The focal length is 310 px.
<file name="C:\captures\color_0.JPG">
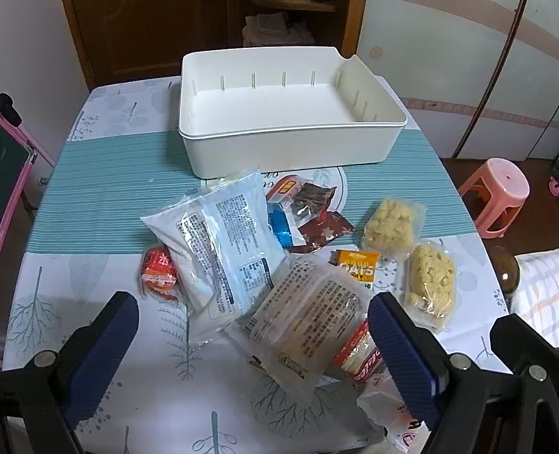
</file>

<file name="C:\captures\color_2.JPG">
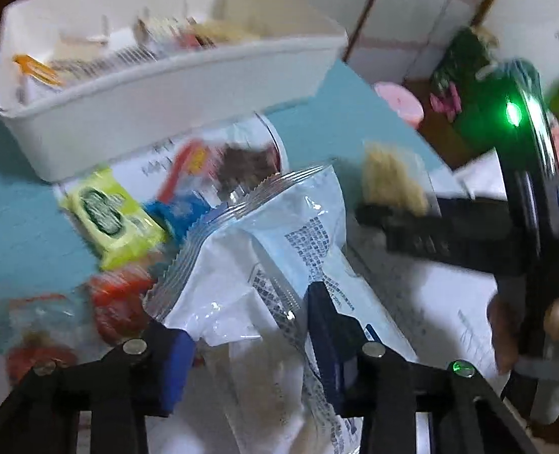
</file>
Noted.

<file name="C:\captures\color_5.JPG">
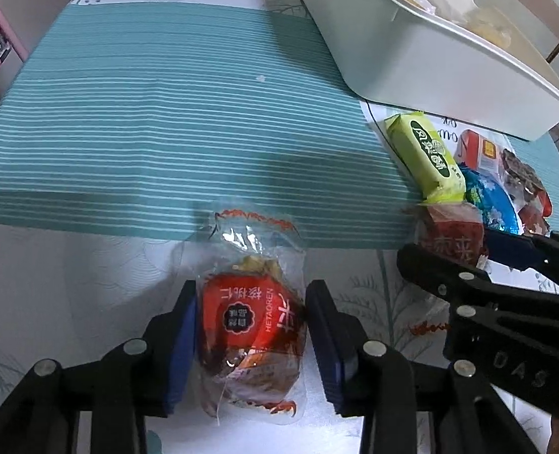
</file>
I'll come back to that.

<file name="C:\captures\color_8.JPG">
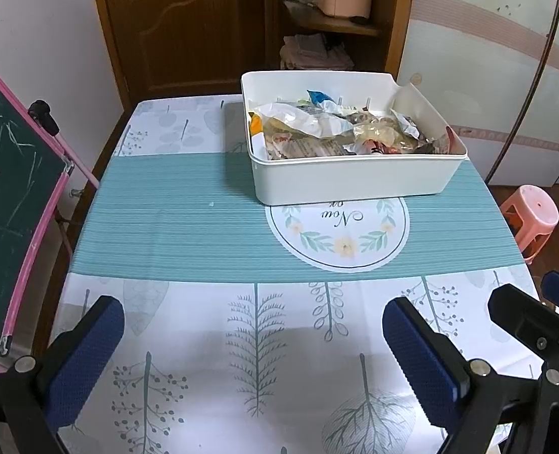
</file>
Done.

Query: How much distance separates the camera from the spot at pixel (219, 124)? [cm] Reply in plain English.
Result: Looks like 53.5 cm.
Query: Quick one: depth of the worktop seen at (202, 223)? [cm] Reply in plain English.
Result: Close to 39.6 cm.
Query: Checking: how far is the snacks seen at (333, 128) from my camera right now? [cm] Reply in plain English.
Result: Roughly 41.1 cm from the viewpoint.
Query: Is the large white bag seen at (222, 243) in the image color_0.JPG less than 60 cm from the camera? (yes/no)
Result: yes
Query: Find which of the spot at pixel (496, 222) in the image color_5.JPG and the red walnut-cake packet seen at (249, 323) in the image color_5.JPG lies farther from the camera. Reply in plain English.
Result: The spot at pixel (496, 222) in the image color_5.JPG is farther.
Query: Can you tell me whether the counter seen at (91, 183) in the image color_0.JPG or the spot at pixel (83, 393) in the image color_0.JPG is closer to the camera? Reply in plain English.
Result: The spot at pixel (83, 393) in the image color_0.JPG, I think.
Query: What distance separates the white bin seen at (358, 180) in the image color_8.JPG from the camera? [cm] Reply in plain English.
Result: Its depth is about 39.2 cm.
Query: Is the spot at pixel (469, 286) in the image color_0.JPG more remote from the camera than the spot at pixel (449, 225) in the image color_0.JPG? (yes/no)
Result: no
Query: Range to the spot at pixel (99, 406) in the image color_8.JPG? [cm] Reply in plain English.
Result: Roughly 24.3 cm.
